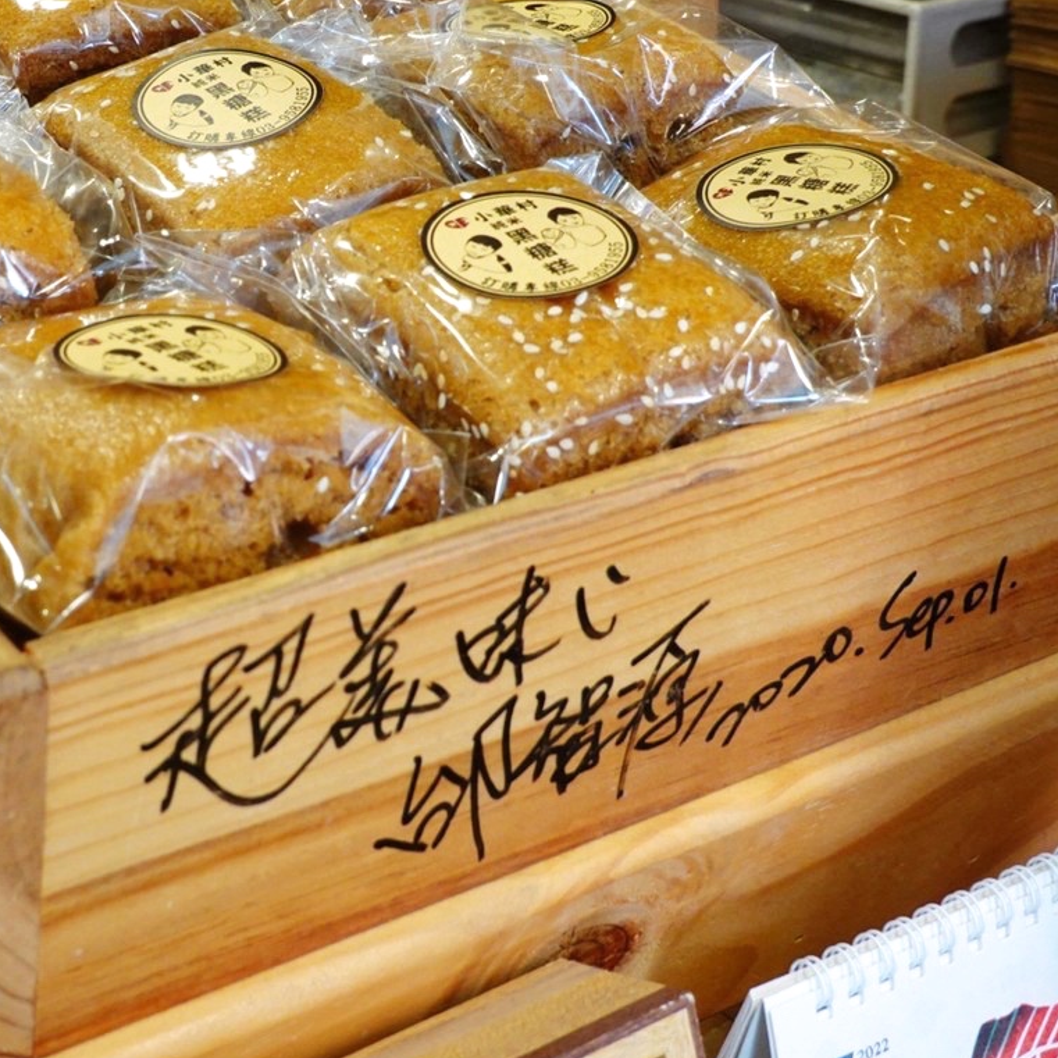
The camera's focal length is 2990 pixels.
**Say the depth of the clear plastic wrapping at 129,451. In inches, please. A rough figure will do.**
23 in, roughly.

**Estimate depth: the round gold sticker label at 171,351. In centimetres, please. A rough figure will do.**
I'd say 62 cm.

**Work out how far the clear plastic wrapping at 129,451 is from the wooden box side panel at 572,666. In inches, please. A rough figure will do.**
Close to 4 in.

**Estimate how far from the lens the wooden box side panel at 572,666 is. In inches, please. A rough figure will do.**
The wooden box side panel at 572,666 sits about 24 in away.

